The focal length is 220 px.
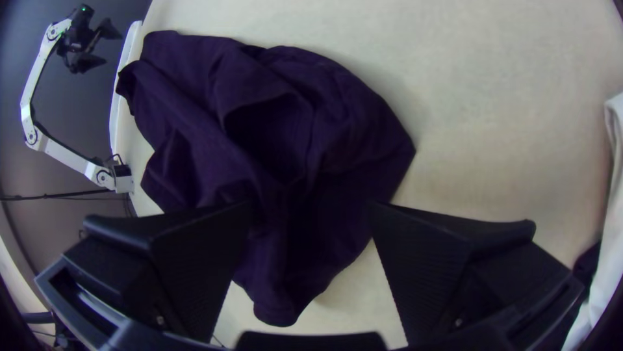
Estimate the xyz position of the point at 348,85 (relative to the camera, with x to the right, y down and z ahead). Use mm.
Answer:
(21, -51, 119)

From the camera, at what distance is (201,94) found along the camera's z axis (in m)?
0.20

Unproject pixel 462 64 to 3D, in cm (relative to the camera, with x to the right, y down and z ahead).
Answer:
(9.7, -6.7, 10.4)

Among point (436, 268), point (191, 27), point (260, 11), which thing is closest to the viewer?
point (436, 268)

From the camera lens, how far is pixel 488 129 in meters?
0.10

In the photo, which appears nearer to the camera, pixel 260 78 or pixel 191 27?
pixel 260 78

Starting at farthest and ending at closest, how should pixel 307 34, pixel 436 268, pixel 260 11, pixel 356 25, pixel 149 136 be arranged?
pixel 149 136
pixel 260 11
pixel 307 34
pixel 356 25
pixel 436 268

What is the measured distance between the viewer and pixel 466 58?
0.10 metres

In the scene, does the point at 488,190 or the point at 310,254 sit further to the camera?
the point at 310,254

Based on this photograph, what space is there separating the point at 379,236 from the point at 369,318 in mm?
118

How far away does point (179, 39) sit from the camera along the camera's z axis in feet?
0.81

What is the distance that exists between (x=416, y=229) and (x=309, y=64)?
11.6 centimetres

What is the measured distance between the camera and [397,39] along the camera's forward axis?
0.404 feet

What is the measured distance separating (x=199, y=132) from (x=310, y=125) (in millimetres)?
113

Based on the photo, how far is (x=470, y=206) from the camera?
0.12 metres

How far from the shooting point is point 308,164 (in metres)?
0.13

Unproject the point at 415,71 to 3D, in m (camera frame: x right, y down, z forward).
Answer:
(0.068, -0.065, 0.122)

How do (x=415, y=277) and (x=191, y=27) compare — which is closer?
(x=415, y=277)

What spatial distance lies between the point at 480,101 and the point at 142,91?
0.48m

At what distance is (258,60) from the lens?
0.15 metres

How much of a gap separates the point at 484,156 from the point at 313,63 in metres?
0.12

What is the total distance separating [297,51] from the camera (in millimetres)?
143

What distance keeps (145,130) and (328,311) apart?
388mm
